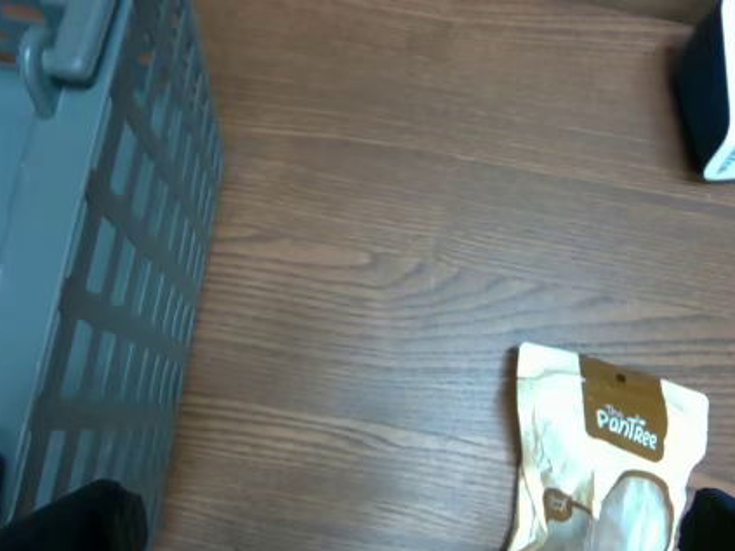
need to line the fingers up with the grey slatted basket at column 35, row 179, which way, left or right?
left

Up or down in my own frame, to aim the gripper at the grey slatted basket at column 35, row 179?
up

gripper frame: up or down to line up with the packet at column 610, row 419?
down

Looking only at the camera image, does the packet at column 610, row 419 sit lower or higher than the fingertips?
higher

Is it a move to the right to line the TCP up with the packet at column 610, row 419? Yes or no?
yes

